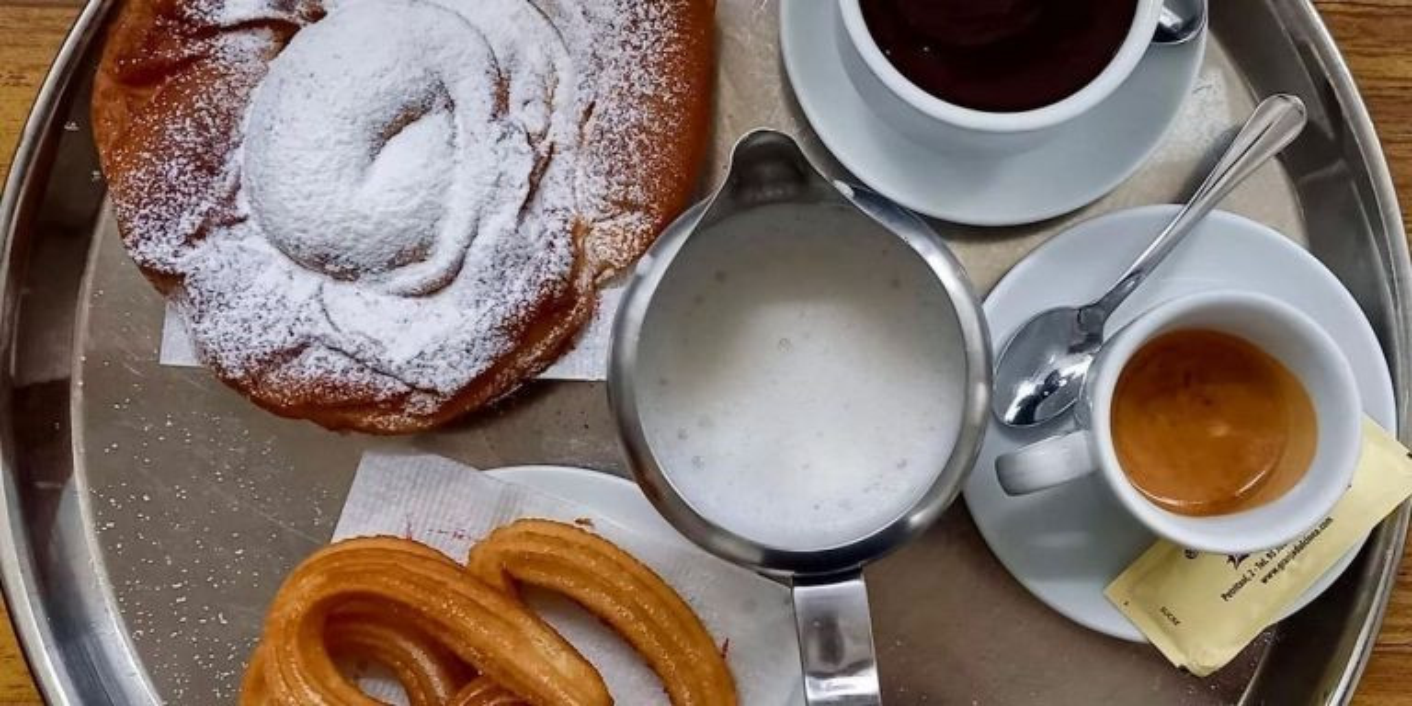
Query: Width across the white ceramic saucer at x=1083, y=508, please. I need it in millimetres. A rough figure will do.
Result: 136 mm
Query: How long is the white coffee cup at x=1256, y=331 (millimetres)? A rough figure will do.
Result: 105 mm
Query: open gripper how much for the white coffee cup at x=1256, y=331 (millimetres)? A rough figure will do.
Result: 74 mm
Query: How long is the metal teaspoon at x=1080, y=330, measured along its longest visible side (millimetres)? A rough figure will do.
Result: 132 mm
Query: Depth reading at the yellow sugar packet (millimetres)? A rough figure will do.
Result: 644 mm
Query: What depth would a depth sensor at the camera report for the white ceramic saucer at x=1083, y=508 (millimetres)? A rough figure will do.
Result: 651 mm
